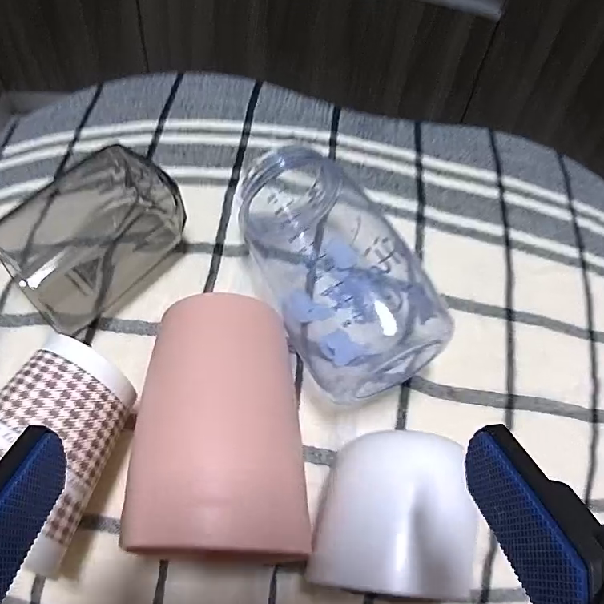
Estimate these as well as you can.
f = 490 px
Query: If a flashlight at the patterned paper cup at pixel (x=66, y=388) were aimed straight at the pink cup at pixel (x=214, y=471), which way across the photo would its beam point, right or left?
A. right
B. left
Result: A
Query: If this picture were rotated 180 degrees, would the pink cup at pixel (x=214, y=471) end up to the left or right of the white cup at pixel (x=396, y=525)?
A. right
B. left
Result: A
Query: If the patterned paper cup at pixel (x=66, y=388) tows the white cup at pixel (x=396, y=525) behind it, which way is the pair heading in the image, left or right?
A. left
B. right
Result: A
